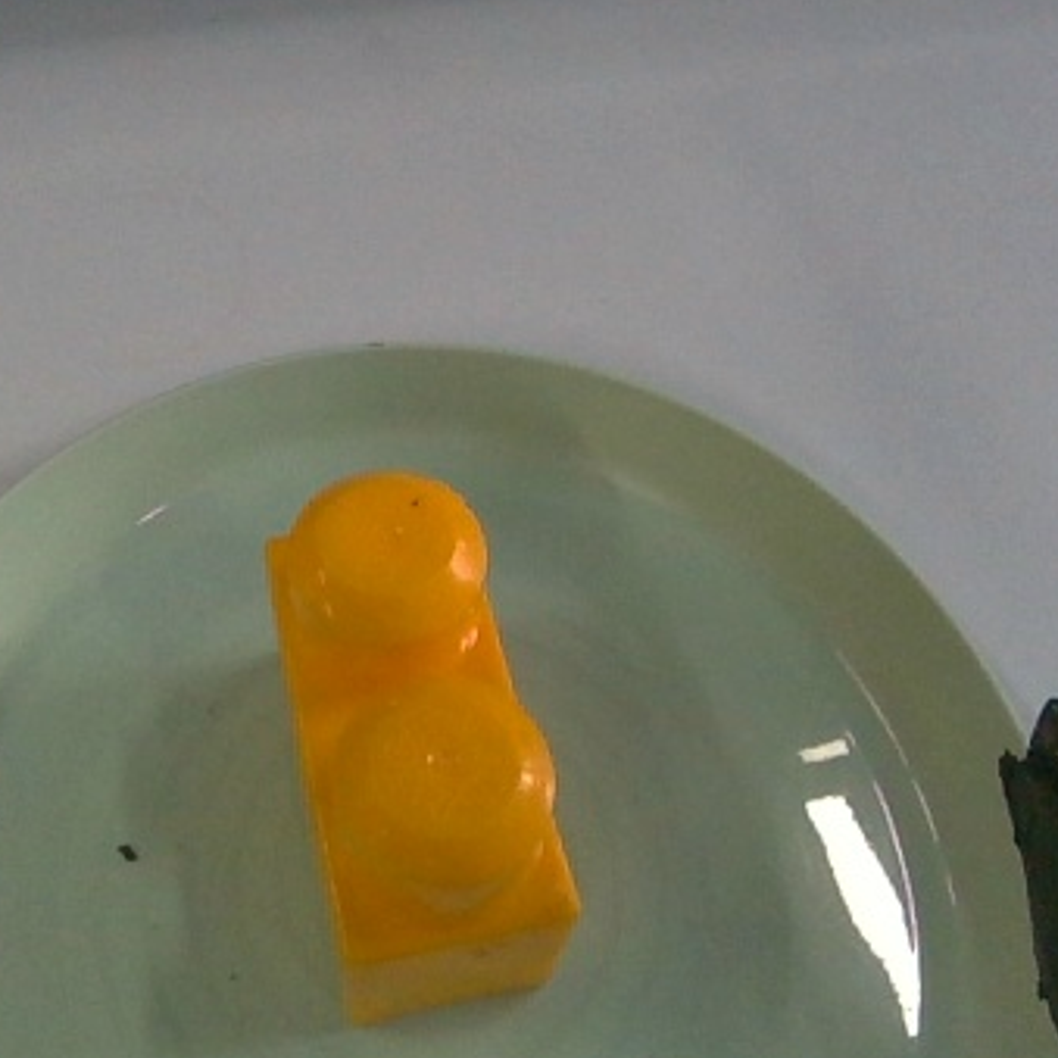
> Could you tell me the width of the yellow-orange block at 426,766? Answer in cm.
3.1
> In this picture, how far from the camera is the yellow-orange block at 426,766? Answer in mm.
148
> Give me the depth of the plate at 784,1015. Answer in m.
0.182
